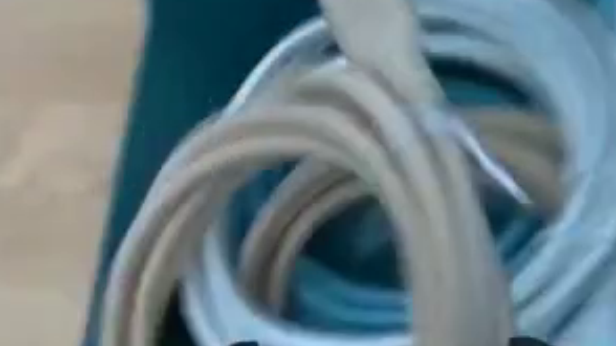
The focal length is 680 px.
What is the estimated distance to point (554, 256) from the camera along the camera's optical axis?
161 millimetres

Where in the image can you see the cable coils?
[397,290]

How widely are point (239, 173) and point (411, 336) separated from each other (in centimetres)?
6.7

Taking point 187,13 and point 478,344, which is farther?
point 187,13

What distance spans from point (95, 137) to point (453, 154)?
0.738 ft

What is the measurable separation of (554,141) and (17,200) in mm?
267

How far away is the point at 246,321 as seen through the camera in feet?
0.602

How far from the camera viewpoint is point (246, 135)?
191 millimetres

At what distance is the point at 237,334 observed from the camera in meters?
0.183

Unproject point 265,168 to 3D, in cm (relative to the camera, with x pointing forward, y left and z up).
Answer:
(20.3, 1.3, 0.1)

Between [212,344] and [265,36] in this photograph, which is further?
[265,36]

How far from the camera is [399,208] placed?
15.8cm

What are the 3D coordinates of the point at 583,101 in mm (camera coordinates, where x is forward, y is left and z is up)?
(180, -73, 18)

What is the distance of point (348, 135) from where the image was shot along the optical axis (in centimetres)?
17.2

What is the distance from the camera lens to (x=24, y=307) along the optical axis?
319 mm

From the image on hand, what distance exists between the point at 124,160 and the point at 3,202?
0.534 ft

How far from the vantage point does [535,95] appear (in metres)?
0.196

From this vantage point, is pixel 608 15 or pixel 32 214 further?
pixel 32 214
